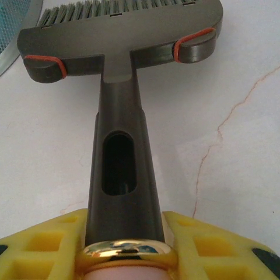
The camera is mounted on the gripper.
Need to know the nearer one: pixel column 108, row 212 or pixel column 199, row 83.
pixel column 108, row 212
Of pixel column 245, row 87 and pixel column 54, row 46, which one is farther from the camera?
pixel column 245, row 87
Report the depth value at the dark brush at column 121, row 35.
5.7in
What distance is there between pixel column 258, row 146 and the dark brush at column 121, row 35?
4.6in
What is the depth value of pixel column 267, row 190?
5.9in
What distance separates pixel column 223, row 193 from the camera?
6.2in
